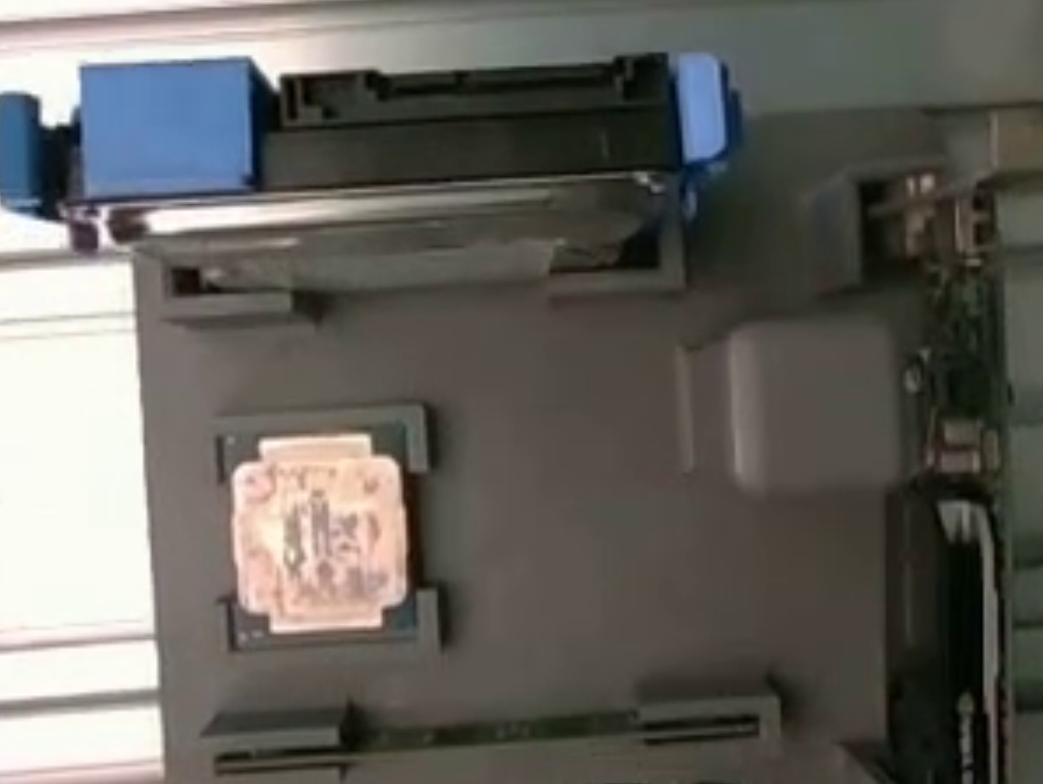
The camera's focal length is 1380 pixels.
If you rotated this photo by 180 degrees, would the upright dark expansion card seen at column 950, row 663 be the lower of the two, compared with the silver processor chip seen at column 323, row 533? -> no
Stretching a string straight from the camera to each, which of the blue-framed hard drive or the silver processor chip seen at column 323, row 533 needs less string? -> the blue-framed hard drive
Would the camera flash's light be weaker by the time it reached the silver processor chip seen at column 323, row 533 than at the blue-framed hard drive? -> yes
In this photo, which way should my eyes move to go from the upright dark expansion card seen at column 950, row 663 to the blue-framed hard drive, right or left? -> left
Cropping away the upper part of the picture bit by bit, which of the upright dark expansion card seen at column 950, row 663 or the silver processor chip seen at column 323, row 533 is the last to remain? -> the upright dark expansion card
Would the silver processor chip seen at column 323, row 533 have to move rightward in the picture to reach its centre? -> yes
